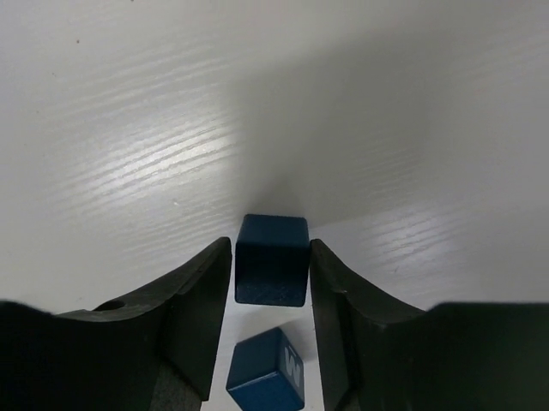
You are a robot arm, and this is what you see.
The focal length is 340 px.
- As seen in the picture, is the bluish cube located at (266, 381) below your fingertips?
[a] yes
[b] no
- a
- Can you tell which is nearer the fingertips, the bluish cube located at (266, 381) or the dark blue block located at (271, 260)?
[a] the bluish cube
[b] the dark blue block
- b
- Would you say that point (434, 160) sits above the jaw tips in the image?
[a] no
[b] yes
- b
